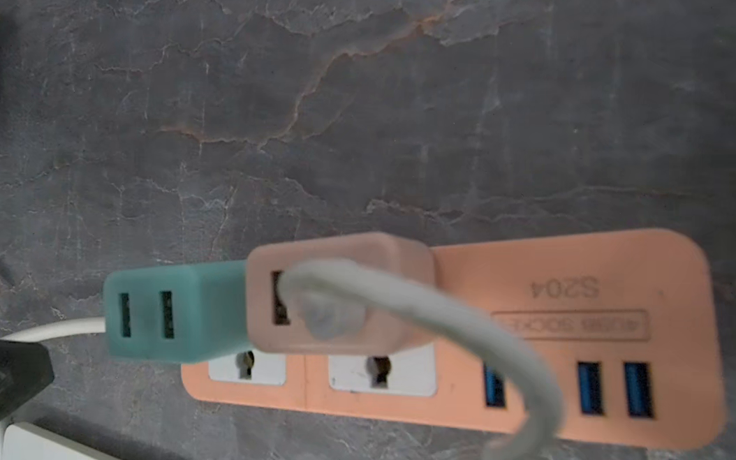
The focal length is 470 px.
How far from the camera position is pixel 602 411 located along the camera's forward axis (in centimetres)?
13.4

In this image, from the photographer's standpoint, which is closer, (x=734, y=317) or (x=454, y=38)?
(x=734, y=317)

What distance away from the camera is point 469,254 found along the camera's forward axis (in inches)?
5.77

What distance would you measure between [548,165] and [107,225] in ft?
0.685

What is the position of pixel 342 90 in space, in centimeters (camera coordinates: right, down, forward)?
(-1.3, -5.3, 19.9)

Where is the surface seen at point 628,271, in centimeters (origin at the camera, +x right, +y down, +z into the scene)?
(6.1, 1.0, 13.6)

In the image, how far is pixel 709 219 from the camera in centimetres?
15.9

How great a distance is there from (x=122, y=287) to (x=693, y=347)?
14.6cm

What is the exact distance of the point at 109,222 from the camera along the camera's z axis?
0.233 metres

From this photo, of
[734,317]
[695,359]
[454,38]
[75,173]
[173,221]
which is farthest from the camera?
[75,173]

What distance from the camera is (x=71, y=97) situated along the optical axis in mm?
255

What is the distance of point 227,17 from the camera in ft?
0.729

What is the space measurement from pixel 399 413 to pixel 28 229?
25.3 cm

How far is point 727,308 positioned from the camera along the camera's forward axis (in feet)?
0.511

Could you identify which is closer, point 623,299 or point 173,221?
point 623,299

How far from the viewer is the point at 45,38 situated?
0.269 m

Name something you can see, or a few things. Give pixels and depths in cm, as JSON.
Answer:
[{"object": "teal plug", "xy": [170, 315], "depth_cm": 12.2}]

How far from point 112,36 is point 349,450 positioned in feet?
0.789
